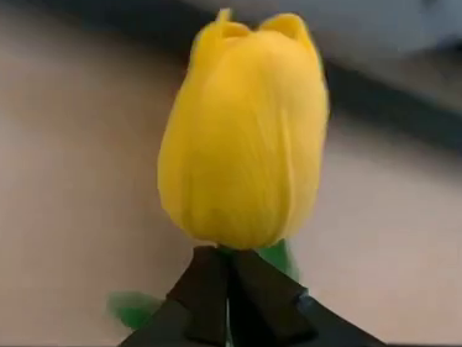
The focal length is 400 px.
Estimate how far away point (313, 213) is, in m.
0.131
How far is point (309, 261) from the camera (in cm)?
13.4
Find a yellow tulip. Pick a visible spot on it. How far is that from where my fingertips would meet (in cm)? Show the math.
Where the fingertips would meet: at (220, 268), depth: about 11.0 cm
Yellow tulip: at (245, 127), depth: about 8.9 cm
Forward = object depth - fingertip depth = 8.9 - 11.0 = -2.1 cm
Right of the fingertips: about 0.4 cm
Down from the fingertips: about -3.5 cm
Total distance = sqrt(forward^2 + right^2 + down^2) = sqrt((-2.1)^2 + 0.4^2 + (-3.5)^2) = 4.1 cm
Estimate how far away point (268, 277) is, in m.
0.083
